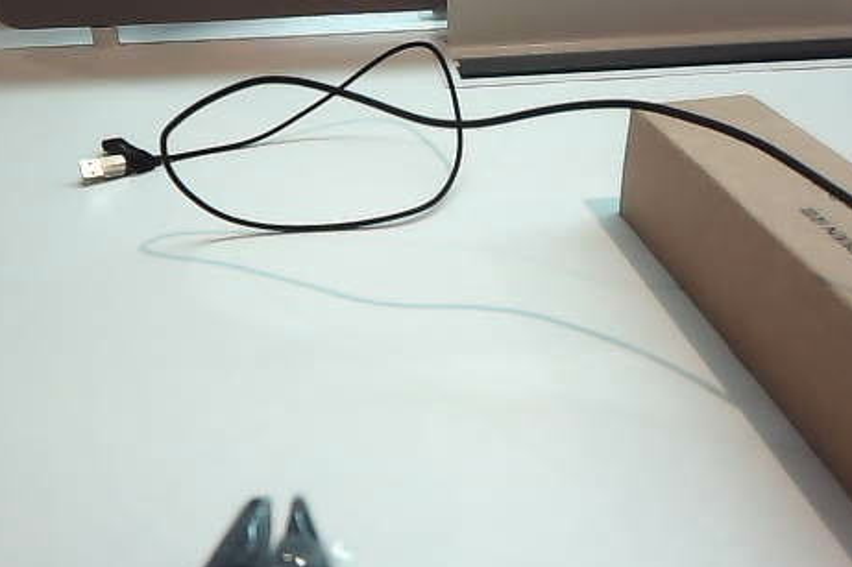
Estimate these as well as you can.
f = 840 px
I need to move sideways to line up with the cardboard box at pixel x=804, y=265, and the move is 16.9 cm right.
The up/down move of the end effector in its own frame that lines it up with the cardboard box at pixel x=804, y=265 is 9.2 cm down.
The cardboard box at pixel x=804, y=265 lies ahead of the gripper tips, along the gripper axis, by 19.3 cm.
